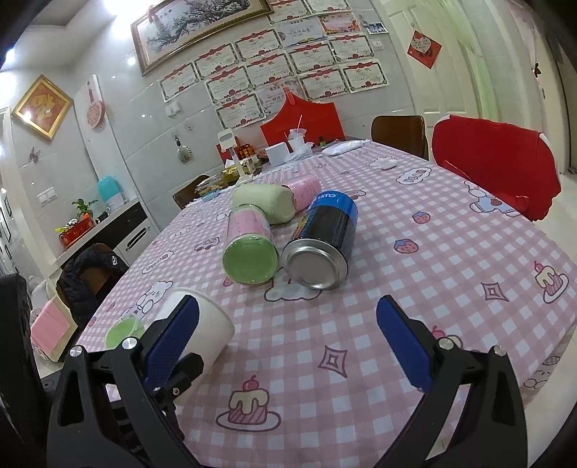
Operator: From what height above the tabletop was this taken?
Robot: 16.0cm
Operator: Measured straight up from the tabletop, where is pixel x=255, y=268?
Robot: 2.4cm
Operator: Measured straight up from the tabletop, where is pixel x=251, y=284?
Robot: 0.0cm
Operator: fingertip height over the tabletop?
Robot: 7.1cm
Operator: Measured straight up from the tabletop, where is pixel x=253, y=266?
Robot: 2.8cm
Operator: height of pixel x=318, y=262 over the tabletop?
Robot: 4.3cm
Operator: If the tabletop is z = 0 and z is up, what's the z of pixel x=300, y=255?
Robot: 5.1cm
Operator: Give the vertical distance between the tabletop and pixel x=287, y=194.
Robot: 4.7cm
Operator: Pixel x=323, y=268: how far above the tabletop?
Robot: 3.5cm
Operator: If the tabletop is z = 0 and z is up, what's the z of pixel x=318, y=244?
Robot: 5.8cm
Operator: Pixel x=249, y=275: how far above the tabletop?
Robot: 1.9cm
